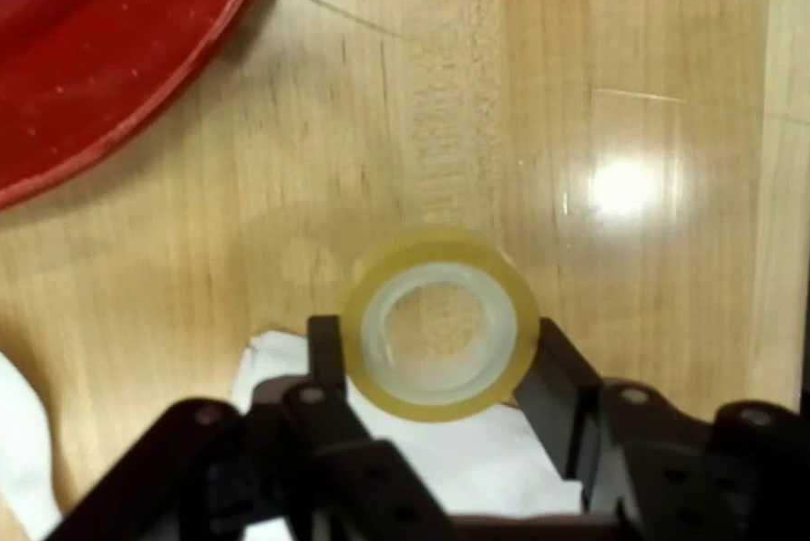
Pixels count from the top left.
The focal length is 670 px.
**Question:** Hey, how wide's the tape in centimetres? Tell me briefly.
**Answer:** I'd say 4.7 cm.

